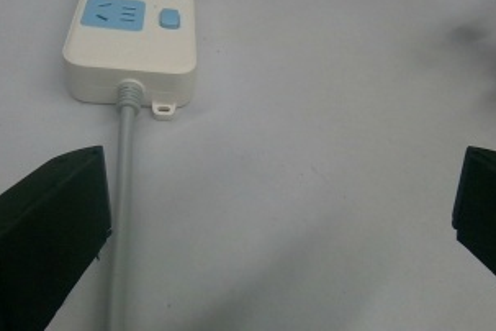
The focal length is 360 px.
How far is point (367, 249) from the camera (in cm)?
17.7
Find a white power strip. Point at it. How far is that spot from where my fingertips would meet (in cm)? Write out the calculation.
Where the fingertips would meet: at (281, 154), depth ≈ 11.2 cm
White power strip: at (131, 33), depth ≈ 20.4 cm
Forward = object depth - fingertip depth = 20.4 - 11.2 = 9.2 cm
Right of the fingertips ≈ -7.7 cm
Down from the fingertips ≈ -6.4 cm
Distance = √(forward² + right² + down²) = √(9.2² + (-7.7)² + (-6.4)²) = 13.6 cm
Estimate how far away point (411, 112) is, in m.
0.261
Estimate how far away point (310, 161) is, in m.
0.207
